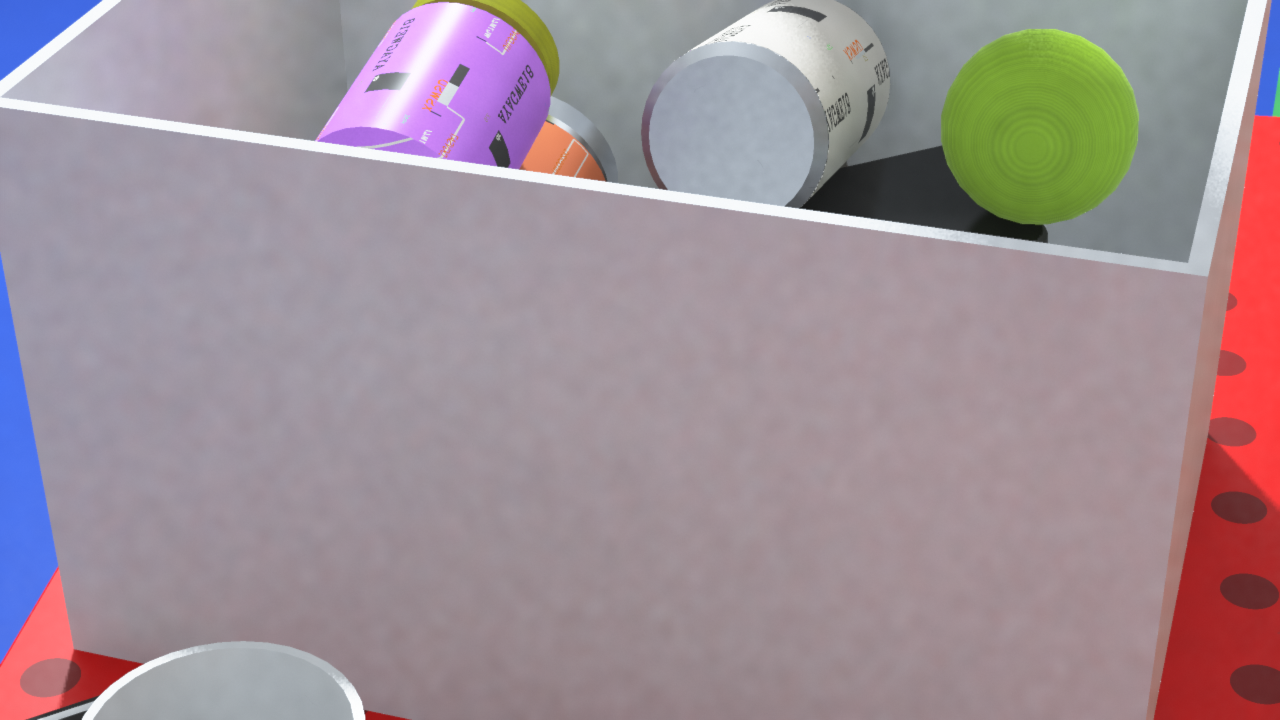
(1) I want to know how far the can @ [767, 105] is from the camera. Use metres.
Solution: Approx. 0.770 m
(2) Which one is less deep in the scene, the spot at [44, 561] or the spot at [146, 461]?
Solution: The spot at [146, 461]
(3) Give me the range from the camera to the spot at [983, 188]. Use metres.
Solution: Approx. 0.774 m
